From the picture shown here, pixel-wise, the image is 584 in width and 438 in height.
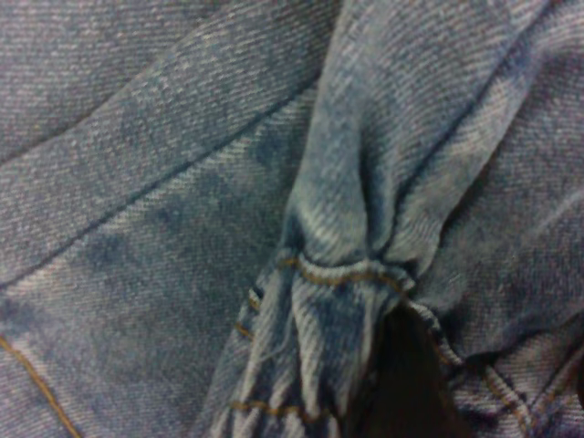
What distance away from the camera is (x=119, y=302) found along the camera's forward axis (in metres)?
0.126

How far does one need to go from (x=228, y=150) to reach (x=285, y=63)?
0.068ft

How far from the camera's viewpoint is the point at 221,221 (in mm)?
122

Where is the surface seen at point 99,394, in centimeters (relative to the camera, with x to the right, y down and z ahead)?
(-4.7, 4.0, 13.4)

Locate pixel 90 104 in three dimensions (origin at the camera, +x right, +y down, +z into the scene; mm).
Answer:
(-41, -24, 112)

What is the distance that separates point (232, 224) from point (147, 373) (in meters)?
0.042

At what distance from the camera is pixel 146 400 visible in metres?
0.133

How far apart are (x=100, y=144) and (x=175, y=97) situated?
0.018 m

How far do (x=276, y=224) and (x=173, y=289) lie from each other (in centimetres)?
2.8

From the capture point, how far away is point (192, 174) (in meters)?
0.116

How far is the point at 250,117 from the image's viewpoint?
0.114 metres

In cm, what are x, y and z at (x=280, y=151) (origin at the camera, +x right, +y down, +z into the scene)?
(-0.4, -1.5, 11.6)

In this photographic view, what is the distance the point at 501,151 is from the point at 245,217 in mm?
55

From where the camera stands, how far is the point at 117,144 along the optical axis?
0.112 metres

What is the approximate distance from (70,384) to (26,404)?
0.49 inches

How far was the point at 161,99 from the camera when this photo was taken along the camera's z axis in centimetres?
11.0

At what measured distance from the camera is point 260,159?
116mm

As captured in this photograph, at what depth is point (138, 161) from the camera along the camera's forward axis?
114mm
